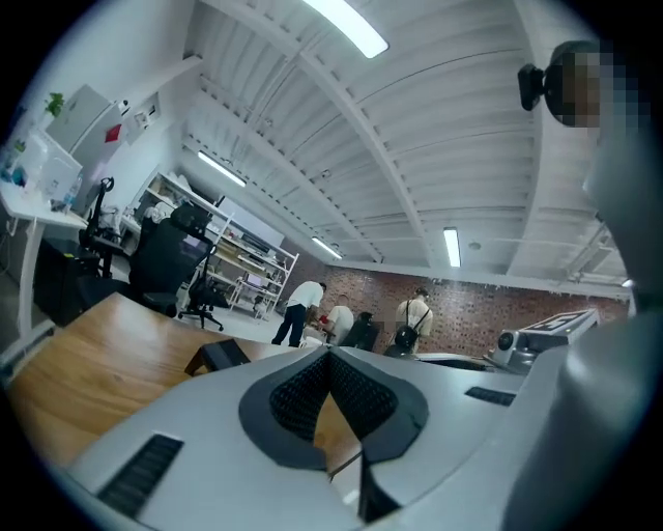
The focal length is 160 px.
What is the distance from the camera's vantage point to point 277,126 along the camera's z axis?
1.73m

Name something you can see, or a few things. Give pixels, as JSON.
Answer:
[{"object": "telephone", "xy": [218, 357]}]

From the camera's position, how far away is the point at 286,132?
70.60 inches

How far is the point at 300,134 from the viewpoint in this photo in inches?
70.29

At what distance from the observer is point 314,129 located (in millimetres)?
1670

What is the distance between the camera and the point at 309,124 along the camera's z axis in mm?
1628
